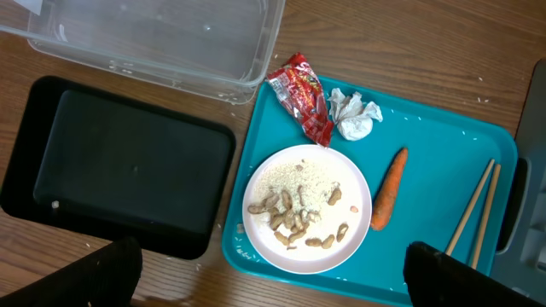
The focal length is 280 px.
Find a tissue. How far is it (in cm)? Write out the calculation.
Position in the image: (353, 116)
Edges: (332, 90), (370, 131)
Apparent span = √((370 - 332)² + (131 - 90)²) = 56 px
Physical span ≈ 8.0 cm
Depth = focal length × physical span / apparent span = 280 × 8.0 / 56 = 40.0 cm
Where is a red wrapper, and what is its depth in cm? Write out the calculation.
Position in the image: (294, 82)
Edges: (284, 67), (330, 140)
Apparent span = √((330 - 284)² + (140 - 67)²) = 86 px
Physical span ≈ 11.9 cm
Depth = focal length × physical span / apparent span = 280 × 11.9 / 86 = 38.7 cm
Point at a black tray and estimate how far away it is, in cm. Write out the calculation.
Position in the image: (120, 159)
Edges: (99, 236), (137, 101)
Apparent span = √((137 - 99)² + (236 - 101)²) = 140 px
Physical span ≈ 19.8 cm
Depth = focal length × physical span / apparent span = 280 × 19.8 / 140 = 39.6 cm
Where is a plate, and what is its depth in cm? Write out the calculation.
Position in the image: (274, 252)
Edges: (242, 209), (371, 209)
Apparent span = 371 - 242 = 129 px
Physical span ≈ 18.6 cm
Depth = focal length × physical span / apparent span = 280 × 18.6 / 129 = 40.4 cm
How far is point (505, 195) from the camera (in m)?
0.423
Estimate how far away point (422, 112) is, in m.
0.420
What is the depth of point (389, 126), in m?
0.422
